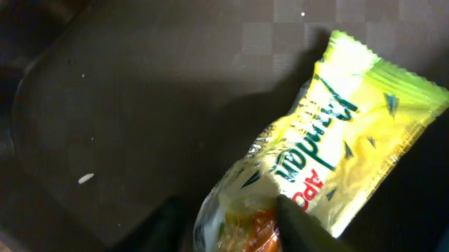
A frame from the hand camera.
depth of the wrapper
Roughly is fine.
8 cm.
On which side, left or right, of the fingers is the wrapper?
Right.
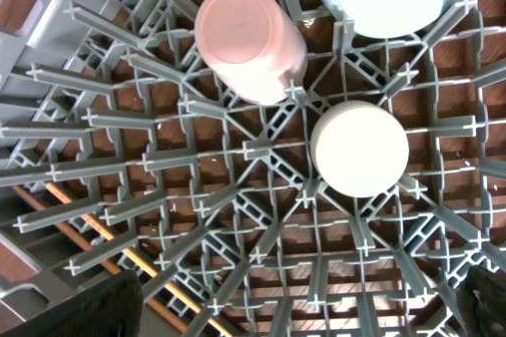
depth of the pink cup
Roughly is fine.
19 cm.
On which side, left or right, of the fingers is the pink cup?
Left.
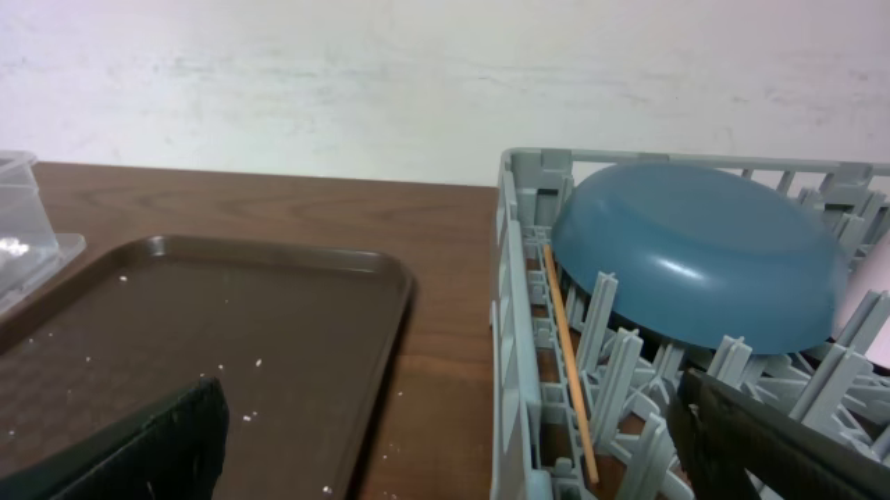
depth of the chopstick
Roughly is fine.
28 cm.
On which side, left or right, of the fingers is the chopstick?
Right.
